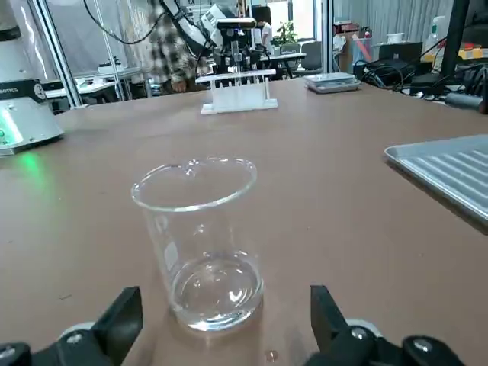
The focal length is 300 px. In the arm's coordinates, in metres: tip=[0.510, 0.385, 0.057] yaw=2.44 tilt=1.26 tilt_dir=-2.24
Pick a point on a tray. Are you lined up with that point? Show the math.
Tray: pixel (451, 165)
Spot straight below the gripper: (240, 356)
Error right in the picture ≈ 0.268 m
Error up in the picture ≈ 0.234 m
Picture right, in the arm's axes = (cos(yaw), sin(yaw)) = (cos(2.44), sin(2.44)) = (-0.764, 0.645)
Picture up, in the arm's axes = (-sin(yaw), cos(yaw)) = (-0.645, -0.764)
Move = error right × picture right + error up × picture up = 0.268 × (-0.764, 0.645) + 0.234 × (-0.645, -0.764) = (-0.356, -0.006) m
Target = tip + move = (0.510, 0.385) + (-0.356, -0.006) = (0.154, 0.379) m
Length of the move = √((-0.356)² + (-0.006)²) = 0.356 m
Lined up (within 0.02 m)? 0.356 ≥ 0.02, so no
